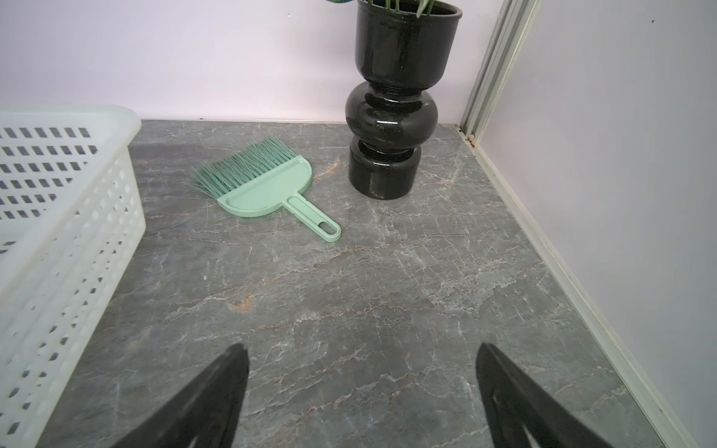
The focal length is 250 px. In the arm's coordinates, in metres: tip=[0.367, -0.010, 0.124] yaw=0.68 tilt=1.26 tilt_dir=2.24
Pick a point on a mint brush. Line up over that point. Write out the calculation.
Mint brush: pixel (257, 181)
Going straight down, the gripper lands at: (353, 419)
Error right in the picture ≈ -0.126 m
Error up in the picture ≈ 0.216 m
Picture right, in the arm's axes = (cos(yaw), sin(yaw)) = (cos(0.68), sin(0.68)) = (0.778, 0.629)
Picture up, in the arm's axes = (-sin(yaw), cos(yaw)) = (-0.629, 0.778)
Move = error right * picture right + error up * picture up = -0.126 * (0.778, 0.629) + 0.216 * (-0.629, 0.778) = (-0.234, 0.089) m
Goal = tip + move = (0.367, -0.010) + (-0.234, 0.089) = (0.133, 0.079) m
Distance to move = sqrt((-0.234)^2 + 0.089^2) = 0.250 m
Lined up before the move (within 0.02 m)? 0.250 >= 0.02, so no
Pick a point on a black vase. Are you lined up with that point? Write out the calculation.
Black vase: pixel (404, 44)
Going straight down, the gripper lands at: (353, 419)
Error right in the picture ≈ 0.030 m
Error up in the picture ≈ 0.204 m
Picture right, in the arm's axes = (cos(yaw), sin(yaw)) = (cos(0.68), sin(0.68)) = (0.778, 0.629)
Picture up, in the arm's axes = (-sin(yaw), cos(yaw)) = (-0.629, 0.778)
Move = error right * picture right + error up * picture up = 0.030 * (0.778, 0.629) + 0.204 * (-0.629, 0.778) = (-0.105, 0.178) m
Goal = tip + move = (0.367, -0.010) + (-0.105, 0.178) = (0.262, 0.168) m
Distance to move = sqrt((-0.105)^2 + 0.178^2) = 0.207 m
Lined up (within 0.02 m)? 0.207 >= 0.02, so no
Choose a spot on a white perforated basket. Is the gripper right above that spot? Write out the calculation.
White perforated basket: pixel (71, 207)
Going straight down, the gripper lands at: (353, 419)
Error right in the picture ≈ -0.173 m
Error up in the picture ≈ 0.074 m
Picture right, in the arm's axes = (cos(yaw), sin(yaw)) = (cos(0.68), sin(0.68)) = (0.778, 0.629)
Picture up, in the arm's axes = (-sin(yaw), cos(yaw)) = (-0.629, 0.778)
Move = error right * picture right + error up * picture up = -0.173 * (0.778, 0.629) + 0.074 * (-0.629, 0.778) = (-0.181, -0.051) m
Goal = tip + move = (0.367, -0.010) + (-0.181, -0.051) = (0.186, -0.061) m
Distance to move = sqrt((-0.181)^2 + (-0.051)^2) = 0.188 m
Lined up (within 0.02 m)? 0.188 >= 0.02, so no
